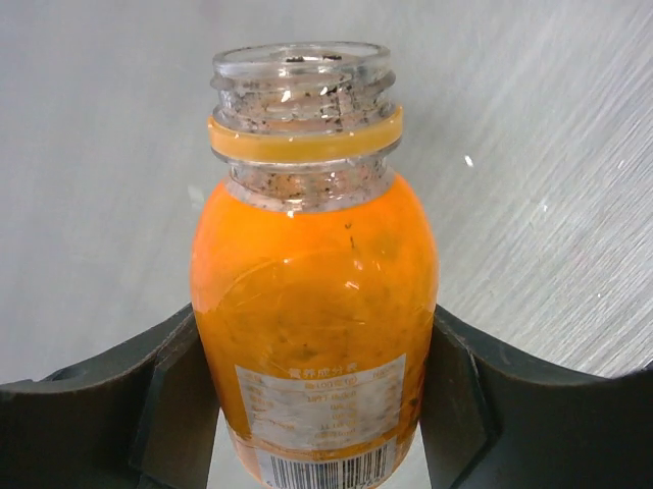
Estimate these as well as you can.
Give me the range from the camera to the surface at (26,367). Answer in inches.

Approx. 20.1 in

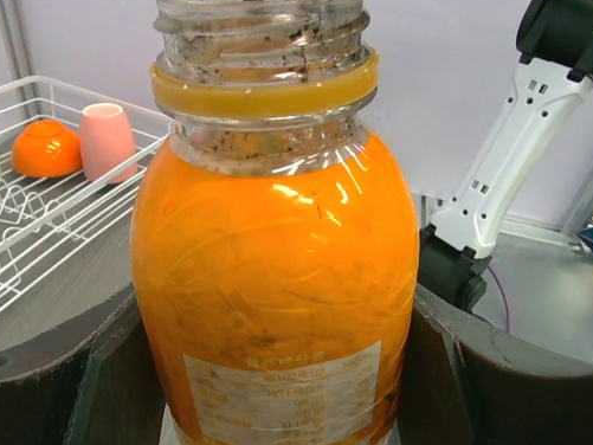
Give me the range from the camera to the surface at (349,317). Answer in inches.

Approx. 3.4 in

